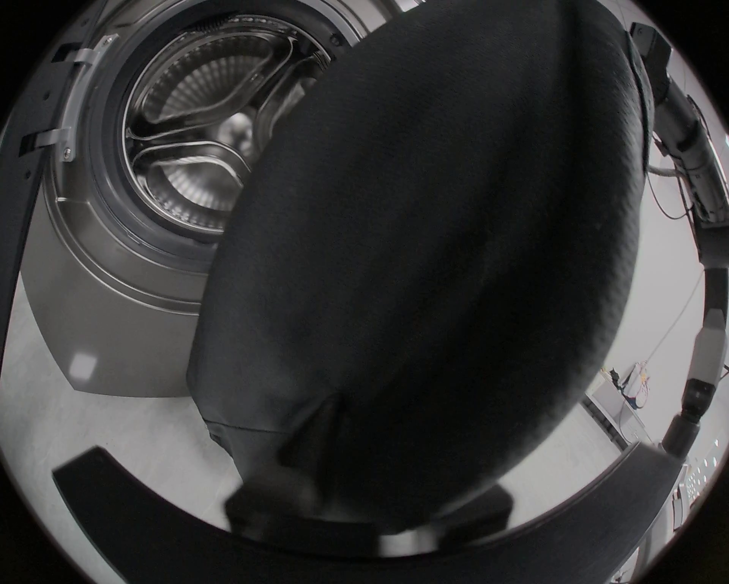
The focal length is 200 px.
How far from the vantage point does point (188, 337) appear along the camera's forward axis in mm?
227

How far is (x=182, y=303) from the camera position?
199 millimetres

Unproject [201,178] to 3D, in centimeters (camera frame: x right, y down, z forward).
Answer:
(-36.7, -25.6, 32.7)

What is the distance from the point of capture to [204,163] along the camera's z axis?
313mm

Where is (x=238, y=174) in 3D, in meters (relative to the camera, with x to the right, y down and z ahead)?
(-0.294, -0.274, 0.370)

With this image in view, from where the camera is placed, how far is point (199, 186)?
1.092 feet

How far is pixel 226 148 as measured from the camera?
12.52 inches

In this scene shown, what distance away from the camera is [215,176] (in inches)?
13.58

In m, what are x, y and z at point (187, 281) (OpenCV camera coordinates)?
(-0.220, -0.013, 0.195)

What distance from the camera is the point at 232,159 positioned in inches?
13.39

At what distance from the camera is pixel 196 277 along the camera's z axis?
19.9 centimetres

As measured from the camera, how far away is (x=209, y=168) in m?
0.326
